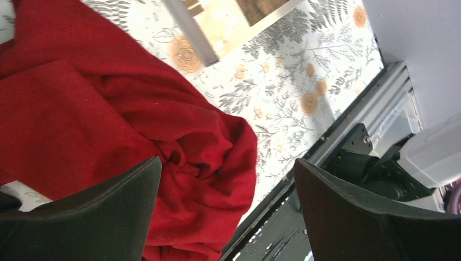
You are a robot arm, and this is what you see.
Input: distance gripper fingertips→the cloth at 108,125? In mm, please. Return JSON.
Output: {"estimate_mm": 133}
